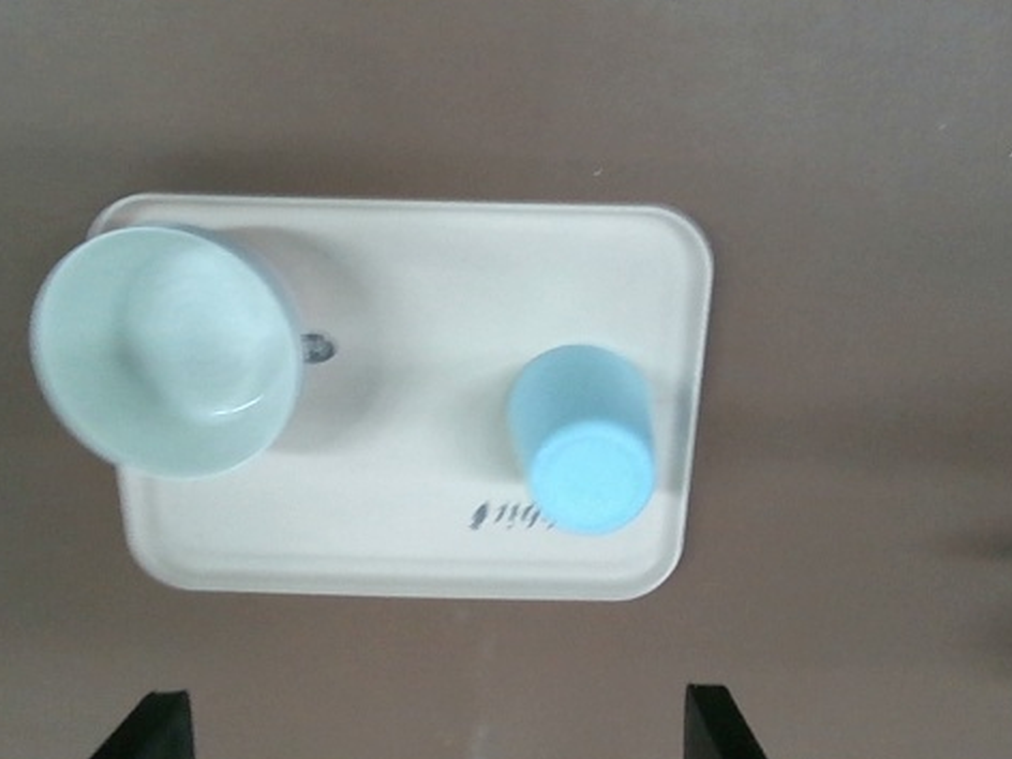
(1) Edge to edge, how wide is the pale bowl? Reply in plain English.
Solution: Probably around 4.8 in.
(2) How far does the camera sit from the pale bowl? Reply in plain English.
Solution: Roughly 16.1 in.
